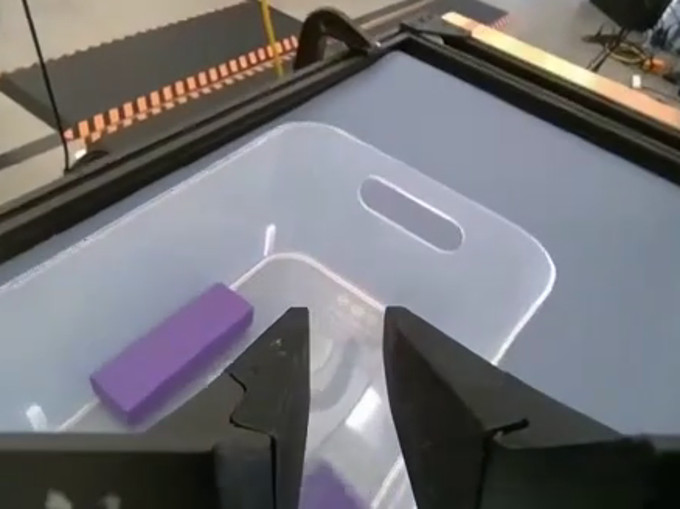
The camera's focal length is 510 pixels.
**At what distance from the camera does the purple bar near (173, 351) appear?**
Roughly 21.4cm.

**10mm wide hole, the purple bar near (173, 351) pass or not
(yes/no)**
No

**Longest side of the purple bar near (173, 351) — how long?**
It's 7.4cm long.

